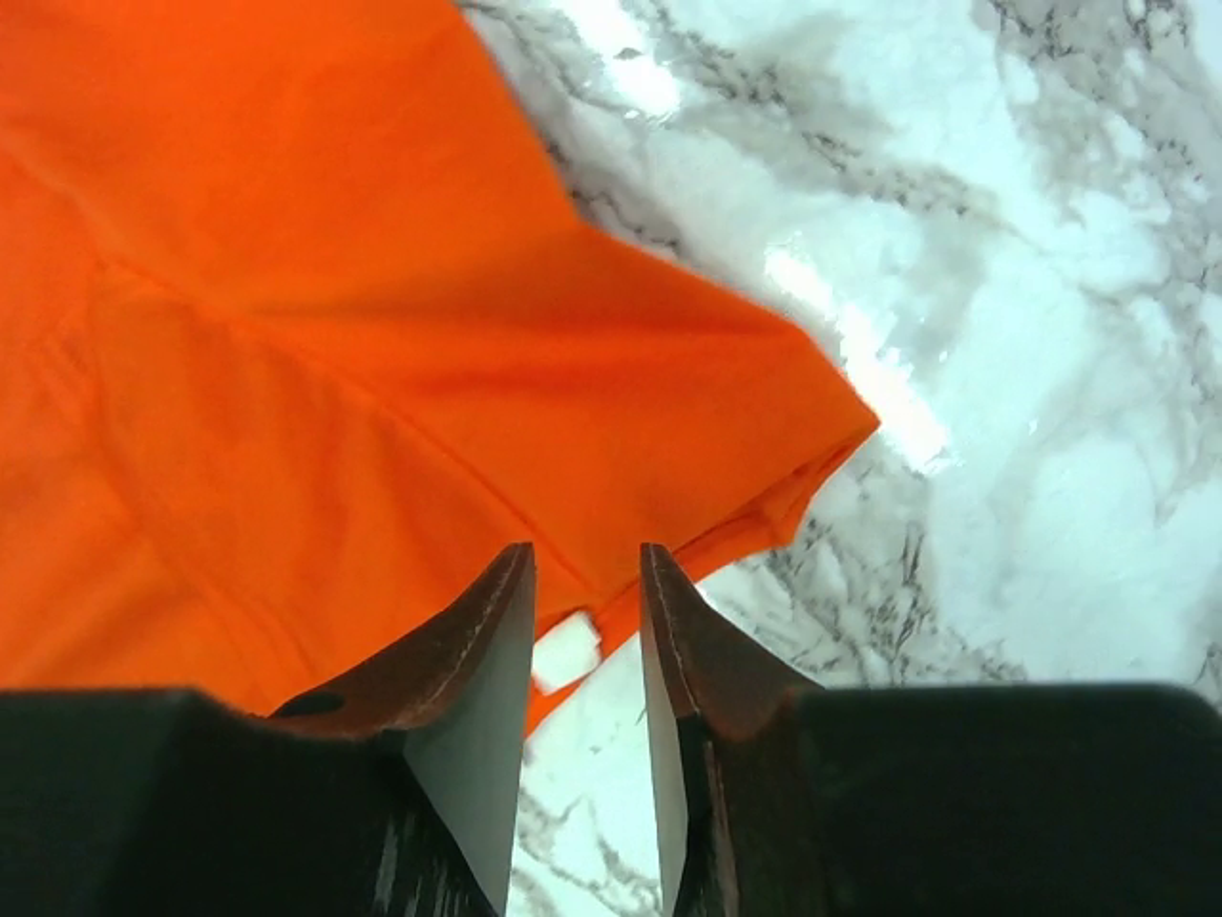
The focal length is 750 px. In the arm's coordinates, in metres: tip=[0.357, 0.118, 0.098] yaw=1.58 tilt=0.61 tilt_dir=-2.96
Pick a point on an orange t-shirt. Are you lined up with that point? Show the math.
Orange t-shirt: at (329, 354)
Spot straight below the gripper: (623, 467)
Gap right in the image: about -0.086 m
Gap up in the image: about 0.032 m
Image right, in the arm's axes = (cos(yaw), sin(yaw)) = (cos(1.58), sin(1.58)) = (-0.009, 1.000)
Image up, in the arm's axes = (-sin(yaw), cos(yaw)) = (-1.000, -0.009)
Move = gap right * image right + gap up * image up = -0.086 * (-0.009, 1.000) + 0.032 * (-1.000, -0.009) = (-0.031, -0.086) m
Goal = tip + move = (0.357, 0.118) + (-0.031, -0.086) = (0.326, 0.032) m
Distance to move = sqrt((-0.031)^2 + (-0.086)^2) = 0.091 m
Lined up (within 0.02 m)? 0.091 >= 0.02, so no
